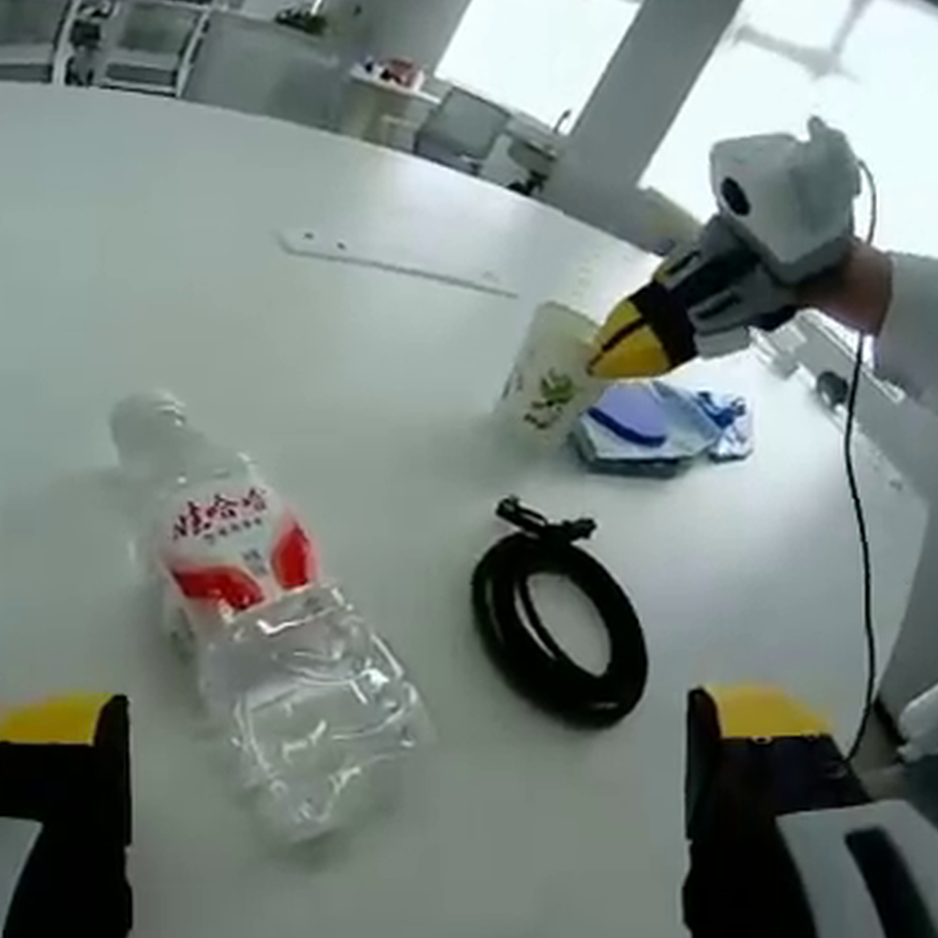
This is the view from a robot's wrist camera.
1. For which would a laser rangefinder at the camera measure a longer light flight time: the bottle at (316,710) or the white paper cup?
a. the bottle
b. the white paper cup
b.
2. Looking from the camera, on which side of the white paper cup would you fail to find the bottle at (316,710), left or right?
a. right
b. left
a.
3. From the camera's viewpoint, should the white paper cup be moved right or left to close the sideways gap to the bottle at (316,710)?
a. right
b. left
b.
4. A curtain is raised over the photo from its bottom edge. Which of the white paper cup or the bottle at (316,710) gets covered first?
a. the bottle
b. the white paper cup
a.
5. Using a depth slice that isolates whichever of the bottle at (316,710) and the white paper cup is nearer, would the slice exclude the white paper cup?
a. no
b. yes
b.
